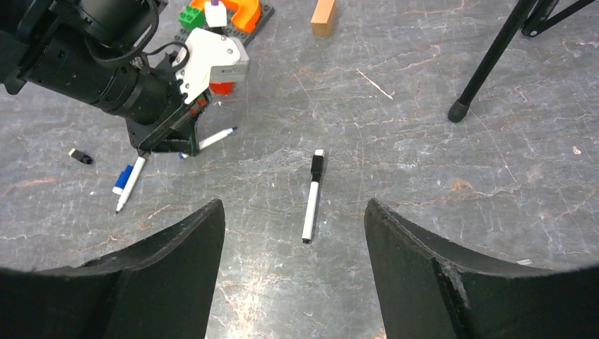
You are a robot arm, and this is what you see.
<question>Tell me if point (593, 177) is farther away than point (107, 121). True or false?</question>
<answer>false</answer>
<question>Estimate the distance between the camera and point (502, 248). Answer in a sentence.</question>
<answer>The image puts point (502, 248) at a depth of 0.298m.</answer>
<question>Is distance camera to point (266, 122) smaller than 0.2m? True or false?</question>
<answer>false</answer>
